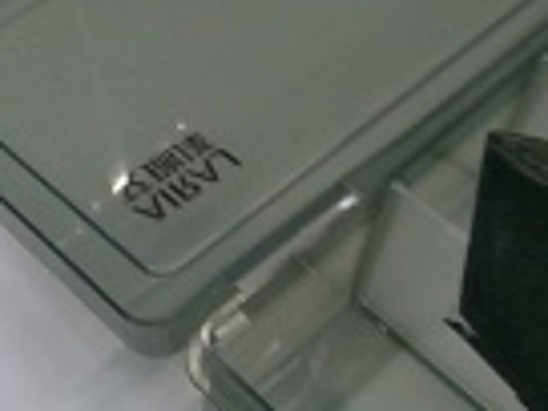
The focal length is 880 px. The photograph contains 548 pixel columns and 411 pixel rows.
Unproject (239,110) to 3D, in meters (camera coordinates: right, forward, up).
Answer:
(-0.009, 0.223, 0.024)

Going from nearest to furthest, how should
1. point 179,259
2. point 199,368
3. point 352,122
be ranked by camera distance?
point 199,368, point 179,259, point 352,122

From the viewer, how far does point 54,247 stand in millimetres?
179

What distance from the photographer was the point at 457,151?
0.596 feet

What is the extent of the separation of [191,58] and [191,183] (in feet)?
0.18

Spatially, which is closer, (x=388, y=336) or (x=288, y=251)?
(x=288, y=251)

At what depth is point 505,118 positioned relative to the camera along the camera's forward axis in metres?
0.20

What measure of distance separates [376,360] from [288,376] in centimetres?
1.9

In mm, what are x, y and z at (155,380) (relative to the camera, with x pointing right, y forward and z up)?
(-25, 180, -36)

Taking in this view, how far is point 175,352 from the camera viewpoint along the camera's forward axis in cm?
18.4

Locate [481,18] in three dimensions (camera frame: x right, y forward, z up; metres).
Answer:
(0.055, 0.252, 0.051)

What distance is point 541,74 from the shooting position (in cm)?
19.0

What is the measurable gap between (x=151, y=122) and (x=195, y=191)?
3.5 cm

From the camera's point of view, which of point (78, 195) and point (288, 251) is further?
point (78, 195)

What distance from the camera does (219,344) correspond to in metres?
0.15

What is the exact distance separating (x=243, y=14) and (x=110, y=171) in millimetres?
71

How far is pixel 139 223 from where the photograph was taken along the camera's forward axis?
182 millimetres

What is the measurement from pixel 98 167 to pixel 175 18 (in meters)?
0.06

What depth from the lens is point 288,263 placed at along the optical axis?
6.13 inches

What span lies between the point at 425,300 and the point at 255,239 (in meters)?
0.04

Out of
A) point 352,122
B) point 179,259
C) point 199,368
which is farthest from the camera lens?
point 352,122

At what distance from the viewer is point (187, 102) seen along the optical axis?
223 millimetres
